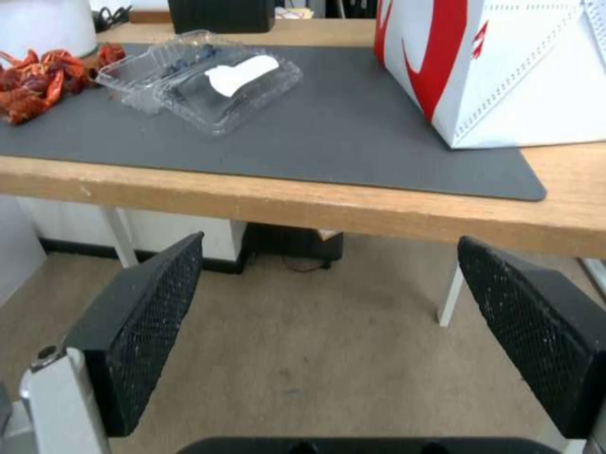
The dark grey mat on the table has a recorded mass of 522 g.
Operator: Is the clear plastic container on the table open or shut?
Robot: The clear plastic container is open.
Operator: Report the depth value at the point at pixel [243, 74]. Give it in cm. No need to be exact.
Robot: 40
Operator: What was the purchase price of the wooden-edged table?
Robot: The price of the table cannot be determined from the photograph.
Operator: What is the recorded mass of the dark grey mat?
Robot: 522 g.
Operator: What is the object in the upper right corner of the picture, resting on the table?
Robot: A white bag with red markings.
